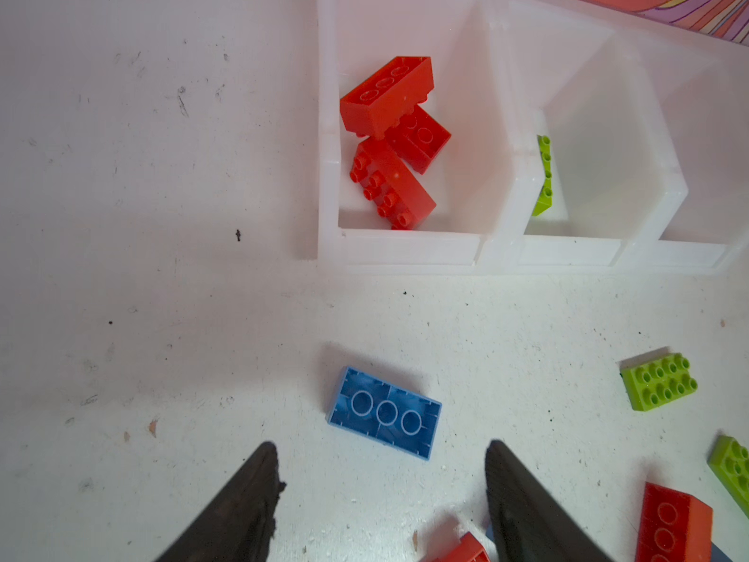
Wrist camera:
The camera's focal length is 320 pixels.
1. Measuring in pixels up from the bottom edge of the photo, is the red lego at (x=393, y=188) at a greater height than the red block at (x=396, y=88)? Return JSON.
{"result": "no"}
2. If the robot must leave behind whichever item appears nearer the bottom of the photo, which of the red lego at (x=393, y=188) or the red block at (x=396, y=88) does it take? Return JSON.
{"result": "the red block"}
